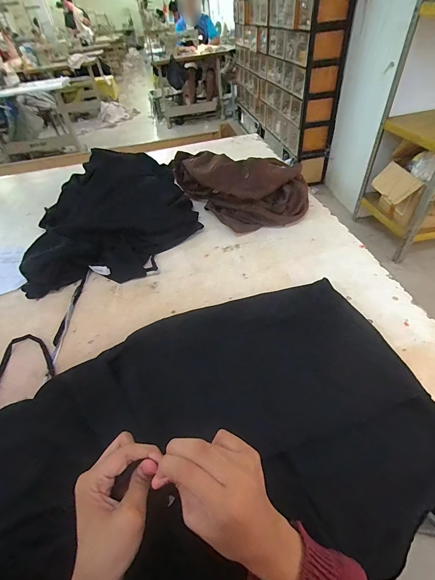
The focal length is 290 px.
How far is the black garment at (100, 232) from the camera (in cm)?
71.6
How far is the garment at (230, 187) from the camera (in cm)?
78.7
